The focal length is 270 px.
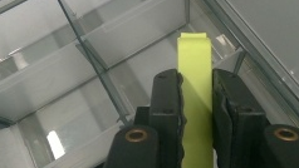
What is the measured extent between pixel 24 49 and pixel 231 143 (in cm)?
16.3

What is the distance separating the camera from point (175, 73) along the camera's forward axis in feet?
0.298

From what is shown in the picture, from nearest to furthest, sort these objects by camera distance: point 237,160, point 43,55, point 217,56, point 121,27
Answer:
point 237,160 < point 121,27 < point 217,56 < point 43,55

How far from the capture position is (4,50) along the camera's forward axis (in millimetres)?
183

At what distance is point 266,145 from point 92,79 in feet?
0.424

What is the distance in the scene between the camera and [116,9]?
19.0cm

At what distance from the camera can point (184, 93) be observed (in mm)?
88

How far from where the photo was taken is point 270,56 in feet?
0.486

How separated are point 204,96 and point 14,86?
0.101 metres

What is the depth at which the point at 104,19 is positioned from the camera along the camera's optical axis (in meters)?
0.189

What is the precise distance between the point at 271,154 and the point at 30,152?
0.477ft

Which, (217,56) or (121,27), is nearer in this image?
(121,27)

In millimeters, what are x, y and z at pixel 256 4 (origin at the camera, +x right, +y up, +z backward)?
(67, 49, -163)

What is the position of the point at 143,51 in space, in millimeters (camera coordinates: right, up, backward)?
(-3, 21, -176)

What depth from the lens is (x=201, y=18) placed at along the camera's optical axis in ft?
0.553

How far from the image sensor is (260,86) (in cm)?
15.4

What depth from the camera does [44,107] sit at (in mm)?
174

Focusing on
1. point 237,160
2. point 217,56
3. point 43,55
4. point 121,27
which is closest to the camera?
point 237,160

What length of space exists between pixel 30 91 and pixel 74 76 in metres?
0.024

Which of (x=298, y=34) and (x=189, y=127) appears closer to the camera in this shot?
(x=189, y=127)

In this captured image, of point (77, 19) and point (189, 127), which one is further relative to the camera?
point (77, 19)

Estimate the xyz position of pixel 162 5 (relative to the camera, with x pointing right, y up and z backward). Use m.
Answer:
(0.007, 0.043, -0.147)

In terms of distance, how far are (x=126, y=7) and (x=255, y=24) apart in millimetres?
87
